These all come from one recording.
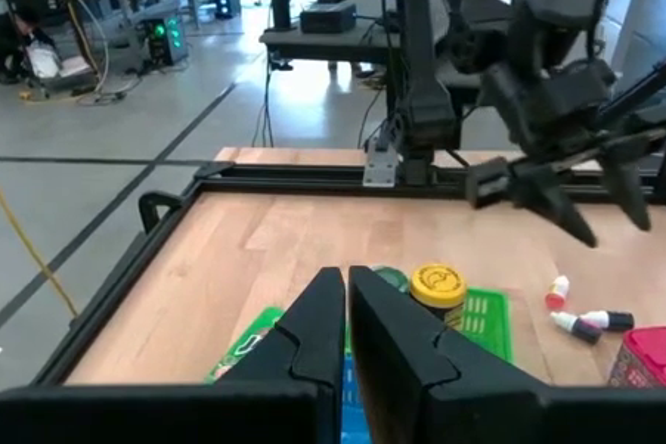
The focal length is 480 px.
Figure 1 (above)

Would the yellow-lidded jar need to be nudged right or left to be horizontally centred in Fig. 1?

left

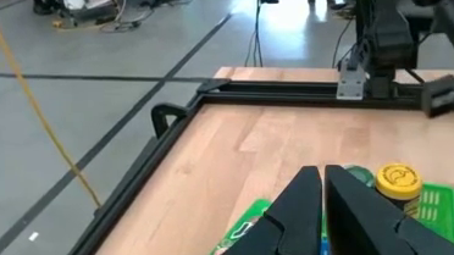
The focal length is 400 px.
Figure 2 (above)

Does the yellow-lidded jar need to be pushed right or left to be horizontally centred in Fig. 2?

left

